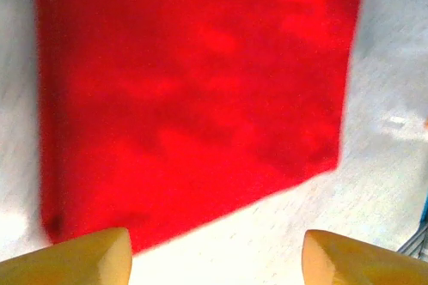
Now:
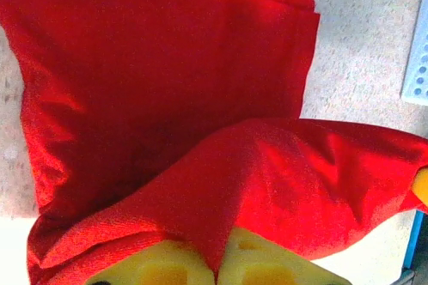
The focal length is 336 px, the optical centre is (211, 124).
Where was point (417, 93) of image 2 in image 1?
out of view
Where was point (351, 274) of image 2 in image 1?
[386, 232]
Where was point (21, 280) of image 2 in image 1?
hidden
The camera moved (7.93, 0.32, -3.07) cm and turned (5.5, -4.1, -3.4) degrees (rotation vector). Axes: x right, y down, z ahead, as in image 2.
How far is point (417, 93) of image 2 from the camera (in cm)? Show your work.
Match in image 1: out of view, so can't triangulate
Depth ≈ 44.8 cm
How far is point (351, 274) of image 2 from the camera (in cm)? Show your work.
Match in image 1: (386, 232)
Lens distortion: small
Without the rotation = (386, 232) rotated by (-5.5, 4.1, 3.4) degrees = (417, 286)
Shift in x = 417 − 351 = 66 px
Pixels from centre = 417 − 211 = 206 px
Depth = (focal length × move right − pixels from centre × move ahead) ÷ shift = (336 × 7.93 − 206 × (-3.07)) ÷ 66 = (2664.48 − (-632.42)) ÷ 66 = 3296.9 ÷ 66 = 50.0 cm
